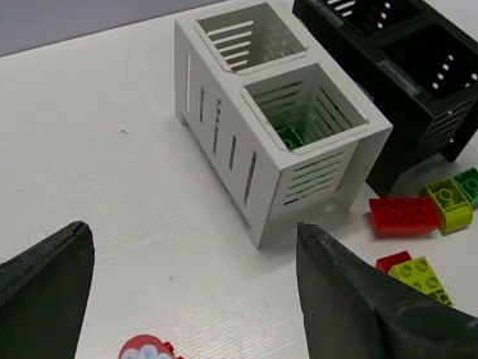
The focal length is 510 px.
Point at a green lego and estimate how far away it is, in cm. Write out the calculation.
Location: (455, 208)
Opposite edges: (437, 182), (462, 228)
Size in the image = sqrt((462 - 437)^2 + (228 - 182)^2) = 52 px
Actual size: about 5.1 cm
Depth = focal length * actual size / size in the image = 510 * 5.1 / 52 = 50.0 cm
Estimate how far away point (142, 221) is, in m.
0.489
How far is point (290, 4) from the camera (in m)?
0.689
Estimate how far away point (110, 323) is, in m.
0.431
